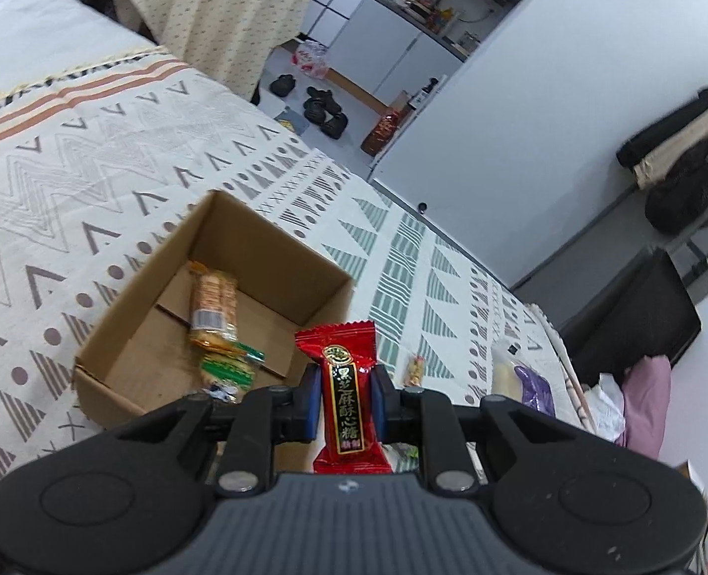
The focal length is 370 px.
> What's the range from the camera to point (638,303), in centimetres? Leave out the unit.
66.8
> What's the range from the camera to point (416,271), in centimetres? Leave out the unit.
59.5
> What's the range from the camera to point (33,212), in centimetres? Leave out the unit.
25.7
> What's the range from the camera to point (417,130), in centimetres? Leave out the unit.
148.1
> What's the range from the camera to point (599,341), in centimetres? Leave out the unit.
70.0
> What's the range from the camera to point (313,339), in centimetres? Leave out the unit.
15.2
